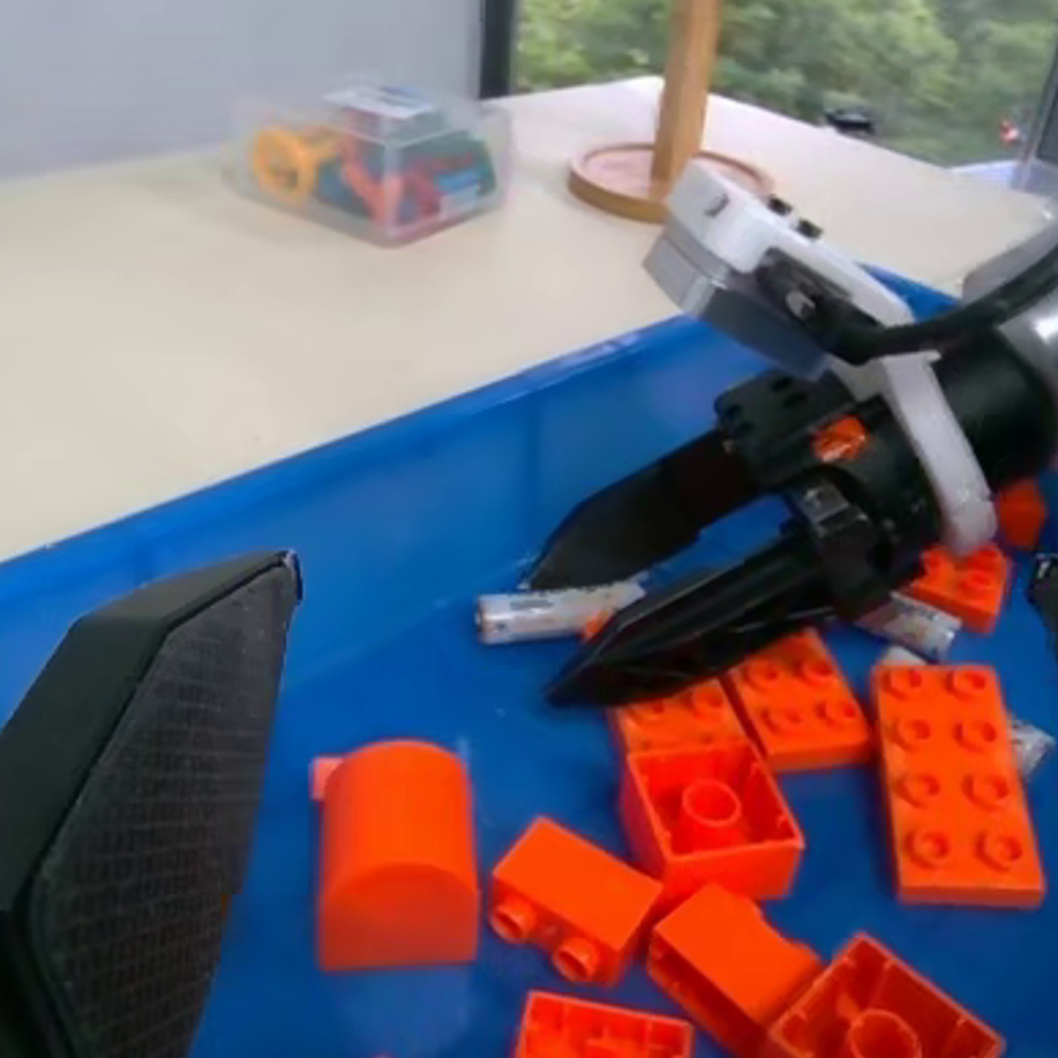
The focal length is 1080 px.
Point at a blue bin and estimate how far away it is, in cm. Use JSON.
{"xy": [415, 516], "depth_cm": 28.4}
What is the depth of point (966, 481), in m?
0.245
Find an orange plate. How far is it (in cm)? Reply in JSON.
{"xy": [584, 1053], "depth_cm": 19.5}
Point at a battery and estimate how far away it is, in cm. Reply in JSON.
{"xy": [511, 617], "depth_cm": 29.3}
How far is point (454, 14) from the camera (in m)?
0.960
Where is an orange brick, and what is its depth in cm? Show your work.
Pixel: (955, 789)
Endpoints: (887, 796), (1020, 778)
Span in the image = √((1020 - 887)² + (796 - 778)²) = 134 px
True span ≈ 3.2 cm
Depth = focal length · true span / span in the image = 1080 · 3.2 / 134 = 25.8 cm
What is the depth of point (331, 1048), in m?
0.202
